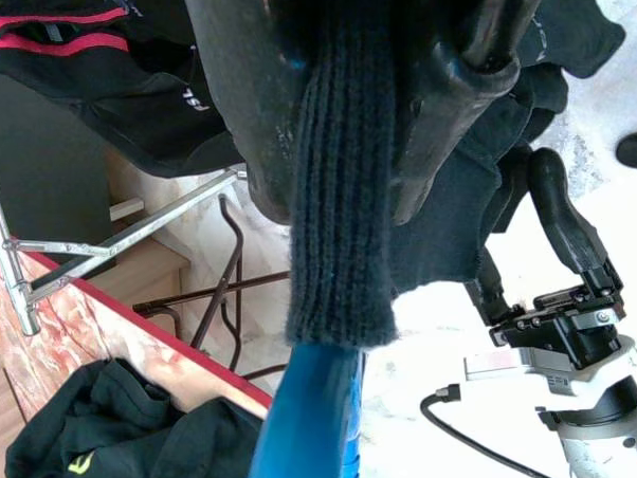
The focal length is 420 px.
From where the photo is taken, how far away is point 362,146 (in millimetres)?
55

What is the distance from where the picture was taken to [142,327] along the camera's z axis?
0.592 meters

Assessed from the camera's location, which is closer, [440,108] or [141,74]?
[440,108]

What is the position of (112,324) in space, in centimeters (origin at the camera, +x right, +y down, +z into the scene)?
(-30.7, 12.7, 62.6)

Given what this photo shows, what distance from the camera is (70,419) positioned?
0.613 meters

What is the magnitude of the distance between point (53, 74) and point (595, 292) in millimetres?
554

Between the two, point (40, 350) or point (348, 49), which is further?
point (40, 350)

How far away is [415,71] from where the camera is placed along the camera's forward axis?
0.057 meters

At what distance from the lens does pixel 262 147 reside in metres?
0.066

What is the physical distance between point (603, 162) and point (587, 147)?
0.039m

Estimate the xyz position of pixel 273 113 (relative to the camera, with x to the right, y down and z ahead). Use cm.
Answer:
(-0.6, -1.8, 6.1)

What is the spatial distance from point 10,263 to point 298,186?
61.7cm

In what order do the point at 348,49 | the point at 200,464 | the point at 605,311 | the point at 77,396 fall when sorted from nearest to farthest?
the point at 348,49 → the point at 605,311 → the point at 200,464 → the point at 77,396

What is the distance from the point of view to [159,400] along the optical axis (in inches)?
24.23

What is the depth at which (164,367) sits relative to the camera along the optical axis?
1.953 ft

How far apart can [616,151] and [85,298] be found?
3.066 feet

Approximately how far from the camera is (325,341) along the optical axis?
0.060 meters

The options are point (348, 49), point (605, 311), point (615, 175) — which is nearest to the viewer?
point (348, 49)

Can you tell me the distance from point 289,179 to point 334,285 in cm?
1.9

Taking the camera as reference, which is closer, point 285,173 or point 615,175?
point 285,173

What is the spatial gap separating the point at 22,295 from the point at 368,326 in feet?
2.085

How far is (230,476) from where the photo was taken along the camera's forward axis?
52.1cm

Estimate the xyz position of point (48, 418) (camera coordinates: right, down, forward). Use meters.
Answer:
(-0.403, 0.267, 0.619)
